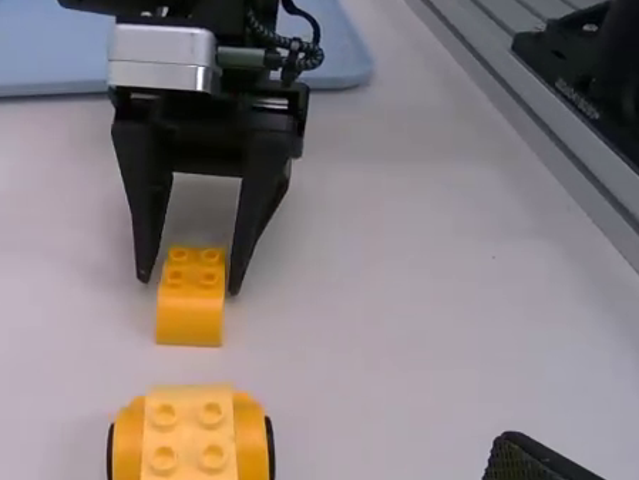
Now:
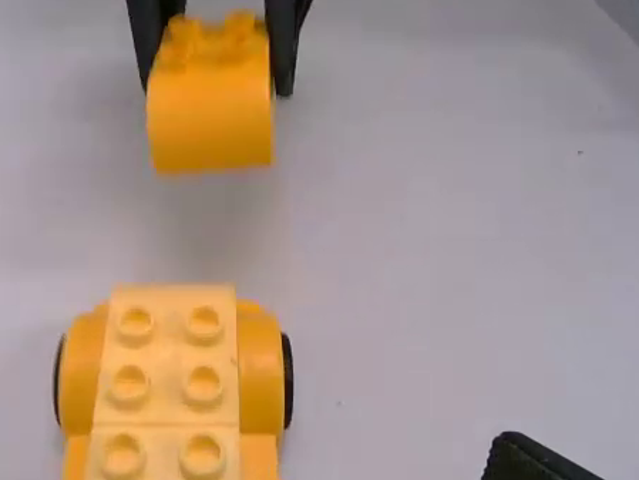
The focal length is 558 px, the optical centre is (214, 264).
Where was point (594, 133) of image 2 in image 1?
[505, 242]
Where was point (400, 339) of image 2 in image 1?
[355, 416]
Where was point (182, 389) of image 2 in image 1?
[199, 460]
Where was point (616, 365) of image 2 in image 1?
[514, 429]
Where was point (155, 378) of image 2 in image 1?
[181, 453]
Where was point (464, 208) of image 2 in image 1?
[404, 309]
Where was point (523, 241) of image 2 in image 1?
[447, 334]
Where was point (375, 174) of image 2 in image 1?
[335, 283]
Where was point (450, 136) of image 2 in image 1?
[394, 248]
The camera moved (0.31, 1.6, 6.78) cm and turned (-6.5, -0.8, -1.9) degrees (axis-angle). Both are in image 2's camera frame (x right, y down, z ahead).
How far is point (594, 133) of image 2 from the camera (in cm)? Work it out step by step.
Same point in image 1: (505, 242)
Lens distortion: small
Without the rotation = (505, 242) rotated by (6.5, 0.8, 1.9) degrees = (520, 188)
Disparity in x = 520 − 594 = -74 px
Pixels from centre = 520 − 214 = 306 px
Depth = (focal length × move right − pixels from centre × move ahead) / disparity = (558 × 0.31 − 306 × 6.78) / (-74) = (172.98 − 2074.68) / (-74) = -1901.7 / (-74) = 25.7 cm
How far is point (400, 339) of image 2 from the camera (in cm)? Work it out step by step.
Same point in image 1: (355, 416)
Lens distortion: small
Without the rotation = (355, 416) rotated by (6.5, 0.8, 1.9) degrees = (356, 355)
Disparity in x = 356 − 400 = -44 px
Pixels from centre = 356 − 214 = 142 px
Depth = (focal length × move right − pixels from centre × move ahead) / disparity = (558 × 0.31 − 142 × 6.78) / (-44) = (172.98 − 962.76) / (-44) = -789.78 / (-44) = 17.9 cm
